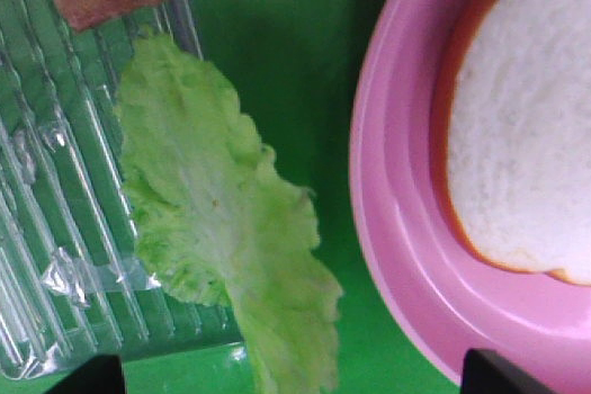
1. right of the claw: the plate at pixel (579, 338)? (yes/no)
Yes
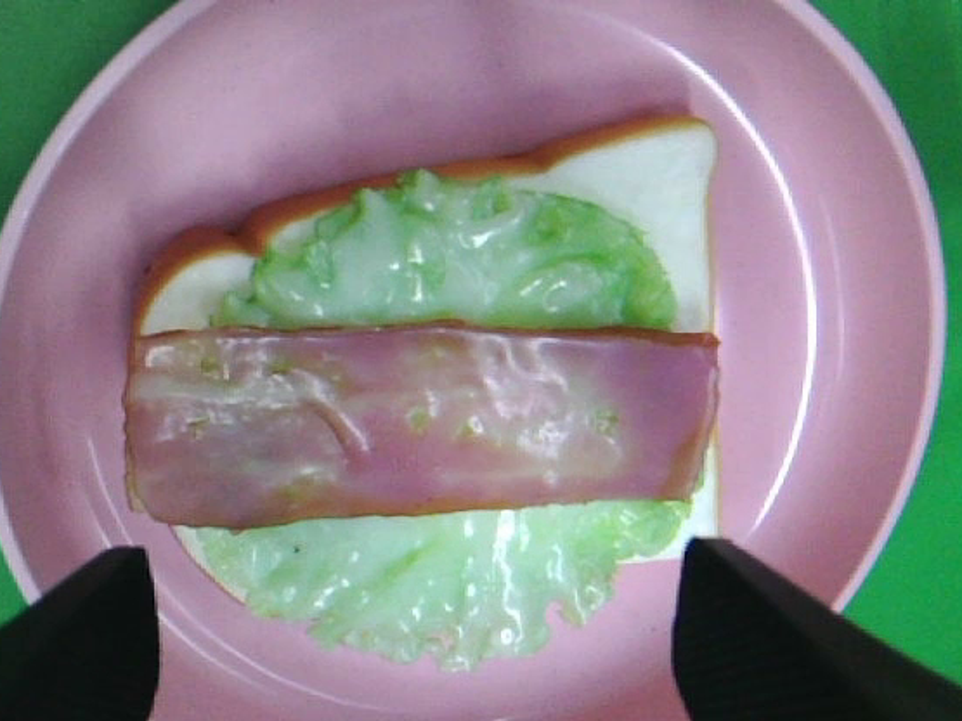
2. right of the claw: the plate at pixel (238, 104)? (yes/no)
No
